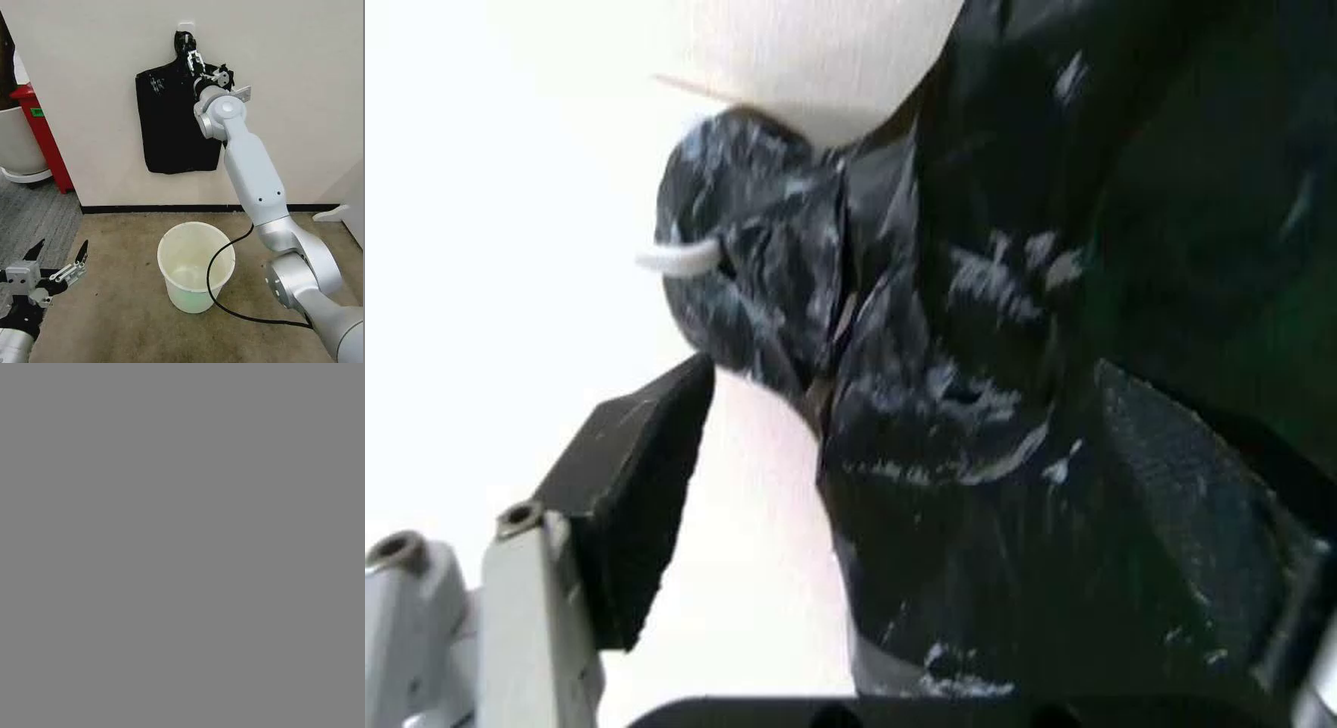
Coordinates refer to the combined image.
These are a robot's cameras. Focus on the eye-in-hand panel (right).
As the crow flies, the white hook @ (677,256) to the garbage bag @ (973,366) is 89 mm.
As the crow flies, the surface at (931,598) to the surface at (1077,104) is 119 mm.
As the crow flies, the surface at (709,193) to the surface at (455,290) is 166 mm.
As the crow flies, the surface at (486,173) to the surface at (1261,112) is 251 mm.
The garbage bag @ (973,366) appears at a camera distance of 131 mm.
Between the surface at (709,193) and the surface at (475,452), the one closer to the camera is the surface at (709,193).
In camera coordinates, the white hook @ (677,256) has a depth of 145 mm.
